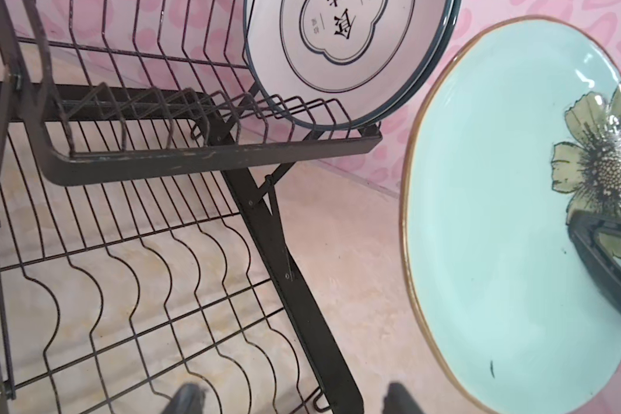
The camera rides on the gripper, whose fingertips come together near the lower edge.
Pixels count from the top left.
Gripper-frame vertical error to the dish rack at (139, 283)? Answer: down by 0.181 m
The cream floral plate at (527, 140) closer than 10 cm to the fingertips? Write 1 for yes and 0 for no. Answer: 0
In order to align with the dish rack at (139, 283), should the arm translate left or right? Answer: left
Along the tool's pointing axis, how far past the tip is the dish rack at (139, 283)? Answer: about 0.253 m
